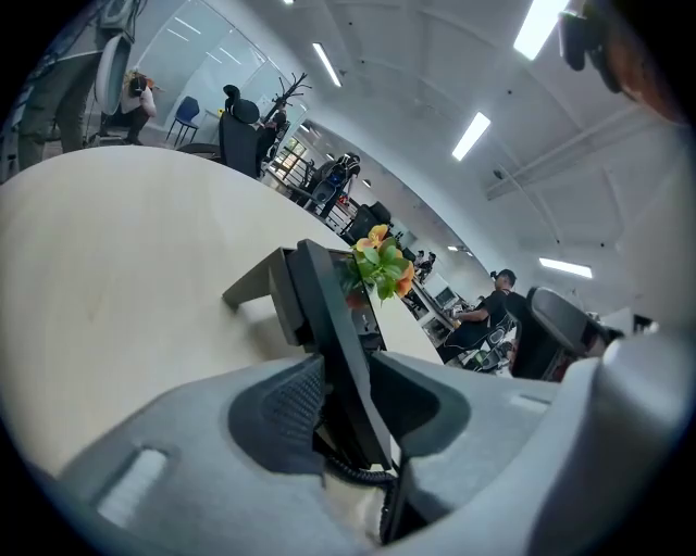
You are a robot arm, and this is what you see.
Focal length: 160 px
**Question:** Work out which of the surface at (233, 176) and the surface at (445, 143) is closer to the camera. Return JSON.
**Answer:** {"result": "surface at (233, 176)"}

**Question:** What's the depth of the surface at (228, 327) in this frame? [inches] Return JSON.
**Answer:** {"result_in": 5.1}

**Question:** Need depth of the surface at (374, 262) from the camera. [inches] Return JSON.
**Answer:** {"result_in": 8.5}

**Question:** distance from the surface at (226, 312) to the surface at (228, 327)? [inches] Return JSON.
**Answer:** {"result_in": 0.7}

